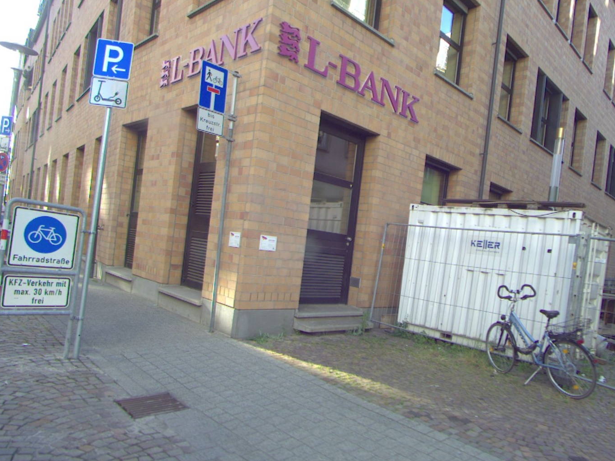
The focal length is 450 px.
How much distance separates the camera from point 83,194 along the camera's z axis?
14.2m

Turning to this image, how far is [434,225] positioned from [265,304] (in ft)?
10.9

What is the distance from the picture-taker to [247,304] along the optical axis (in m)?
6.63

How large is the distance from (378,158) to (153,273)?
4.79 m

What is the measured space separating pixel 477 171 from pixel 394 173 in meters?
3.27

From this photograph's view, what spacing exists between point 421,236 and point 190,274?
4.38m

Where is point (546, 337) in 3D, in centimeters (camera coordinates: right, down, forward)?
(306, 131, 535)

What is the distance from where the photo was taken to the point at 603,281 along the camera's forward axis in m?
7.65

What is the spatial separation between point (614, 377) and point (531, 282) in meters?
1.82

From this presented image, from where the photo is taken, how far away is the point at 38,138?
93.5ft

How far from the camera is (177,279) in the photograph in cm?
873

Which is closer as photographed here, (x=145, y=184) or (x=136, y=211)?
(x=145, y=184)

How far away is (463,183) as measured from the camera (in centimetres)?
1027

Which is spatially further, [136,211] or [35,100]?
[35,100]

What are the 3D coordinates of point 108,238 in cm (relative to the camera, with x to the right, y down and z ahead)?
(-451, 19, 1085)

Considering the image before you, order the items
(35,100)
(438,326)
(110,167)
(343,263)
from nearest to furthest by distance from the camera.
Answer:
(438,326) → (343,263) → (110,167) → (35,100)

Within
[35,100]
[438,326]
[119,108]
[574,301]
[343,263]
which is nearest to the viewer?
[119,108]

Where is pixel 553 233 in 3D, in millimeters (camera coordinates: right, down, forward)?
(3727, 38, 6413)

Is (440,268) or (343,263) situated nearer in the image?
(440,268)

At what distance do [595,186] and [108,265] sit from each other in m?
17.9

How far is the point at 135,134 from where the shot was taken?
11.1m

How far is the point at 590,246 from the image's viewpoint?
6.44m

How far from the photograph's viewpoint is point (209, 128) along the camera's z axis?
6603 mm
